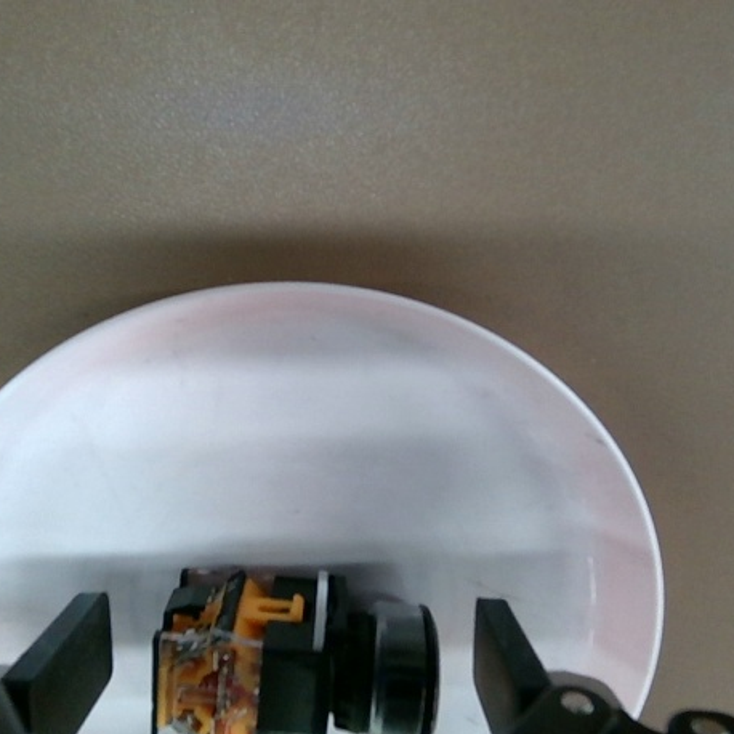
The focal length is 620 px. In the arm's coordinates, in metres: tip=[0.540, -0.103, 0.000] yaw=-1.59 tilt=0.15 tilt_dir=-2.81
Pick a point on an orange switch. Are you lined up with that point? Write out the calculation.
Orange switch: pixel (287, 657)
Spot straight below the gripper: (297, 613)
Offset right in the image ~ -0.002 m
Offset up in the image ~ 0.005 m (measured parallel to the ground, though from here the point appears below the landing spot)
Image right, in the arm's axes = (cos(yaw), sin(yaw)) = (cos(-1.59), sin(-1.59)) = (-0.019, -1.000)
Image up, in the arm's axes = (-sin(yaw), cos(yaw)) = (1.000, -0.019)
Move = offset right * image right + offset up * image up = -0.002 * (-0.019, -1.000) + 0.005 * (1.000, -0.019) = (0.005, 0.002) m
Target = tip + move = (0.540, -0.103) + (0.005, 0.002) = (0.545, -0.101) m
Distance to move = sqrt(0.005**2 + 0.002**2) = 0.005 m
Lined up (within 0.02 m)? 0.005 < 0.02, so yes
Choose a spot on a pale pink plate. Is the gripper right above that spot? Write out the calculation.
Pale pink plate: pixel (287, 401)
Spot straight below the gripper: (297, 613)
Offset right in the image ~ -0.001 m
Offset up in the image ~ 0.058 m
Image right, in the arm's axes = (cos(yaw), sin(yaw)) = (cos(-1.59), sin(-1.59)) = (-0.019, -1.000)
Image up, in the arm's axes = (-sin(yaw), cos(yaw)) = (1.000, -0.019)
Move = offset right * image right + offset up * image up = -0.001 * (-0.019, -1.000) + 0.058 * (1.000, -0.019) = (0.058, 0.000) m
Target = tip + move = (0.540, -0.103) + (0.058, 0.000) = (0.598, -0.103) m
Distance to move = sqrt(0.058**2 + 0.000**2) = 0.058 m
Lined up (within 0.02 m)? 0.058 >= 0.02, so no
